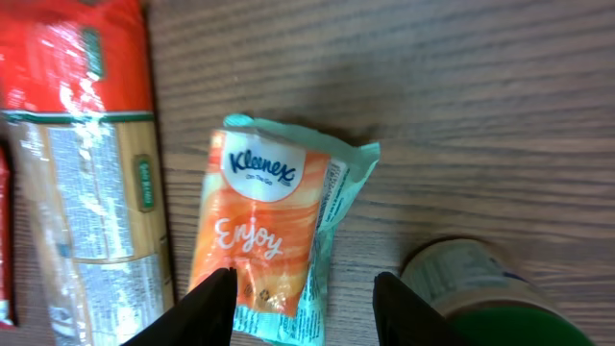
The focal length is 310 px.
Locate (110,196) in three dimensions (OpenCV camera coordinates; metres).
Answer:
(-0.105, 0.014, 0.167)

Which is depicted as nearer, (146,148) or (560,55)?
(560,55)

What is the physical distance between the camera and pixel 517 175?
0.520 feet

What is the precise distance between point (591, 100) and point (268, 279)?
0.171 metres

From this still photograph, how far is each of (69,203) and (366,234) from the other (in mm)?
164

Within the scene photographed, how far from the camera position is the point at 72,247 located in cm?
17.5

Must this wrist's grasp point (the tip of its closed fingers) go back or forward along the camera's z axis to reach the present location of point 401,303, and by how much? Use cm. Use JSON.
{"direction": "back", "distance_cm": 2.4}

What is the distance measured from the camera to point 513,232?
16.5 cm

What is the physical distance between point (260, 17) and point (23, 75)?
0.400 ft

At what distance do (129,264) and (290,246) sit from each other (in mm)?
108

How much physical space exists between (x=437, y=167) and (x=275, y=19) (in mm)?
116

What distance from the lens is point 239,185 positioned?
12.9 cm

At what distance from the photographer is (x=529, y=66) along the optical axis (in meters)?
0.147

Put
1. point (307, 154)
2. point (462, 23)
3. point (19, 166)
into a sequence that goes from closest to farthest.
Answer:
point (307, 154)
point (462, 23)
point (19, 166)

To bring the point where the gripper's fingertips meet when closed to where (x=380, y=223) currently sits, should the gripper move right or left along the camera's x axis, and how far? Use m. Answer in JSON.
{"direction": "right", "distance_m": 0.043}

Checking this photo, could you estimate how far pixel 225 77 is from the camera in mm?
174

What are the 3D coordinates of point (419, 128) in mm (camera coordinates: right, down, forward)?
(60, -22, 162)

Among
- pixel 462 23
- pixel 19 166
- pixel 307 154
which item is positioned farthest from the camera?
pixel 19 166

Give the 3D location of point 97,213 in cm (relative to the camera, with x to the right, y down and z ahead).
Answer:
(-11.3, 2.3, 16.8)

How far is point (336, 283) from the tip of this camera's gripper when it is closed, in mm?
103

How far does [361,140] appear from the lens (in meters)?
0.169

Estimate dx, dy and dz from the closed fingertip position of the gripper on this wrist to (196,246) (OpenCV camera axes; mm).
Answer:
(-46, -3, 37)

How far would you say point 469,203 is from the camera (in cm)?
16.6

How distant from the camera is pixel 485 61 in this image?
0.491 ft

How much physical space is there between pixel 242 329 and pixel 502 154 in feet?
0.540

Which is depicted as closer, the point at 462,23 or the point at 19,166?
the point at 462,23

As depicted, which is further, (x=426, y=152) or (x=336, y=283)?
(x=336, y=283)
